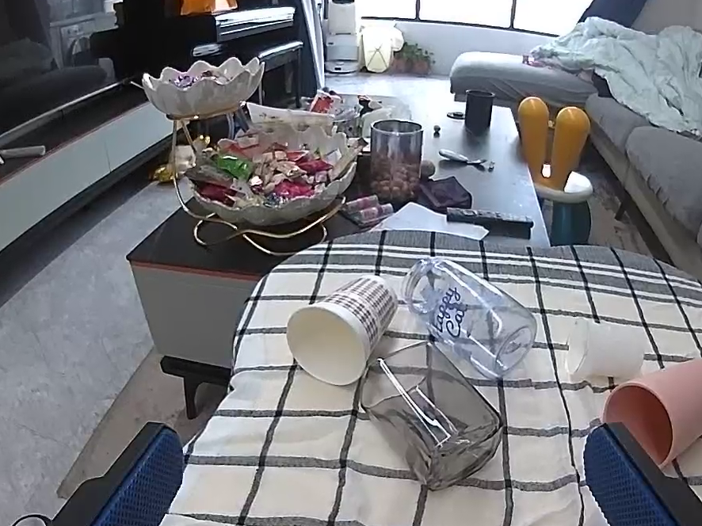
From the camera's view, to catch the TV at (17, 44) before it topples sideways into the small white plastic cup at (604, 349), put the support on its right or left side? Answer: right
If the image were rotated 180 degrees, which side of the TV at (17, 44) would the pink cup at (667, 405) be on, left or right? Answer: left
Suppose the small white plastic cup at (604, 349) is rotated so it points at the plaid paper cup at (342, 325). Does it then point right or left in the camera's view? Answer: left
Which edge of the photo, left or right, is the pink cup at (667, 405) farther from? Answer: left
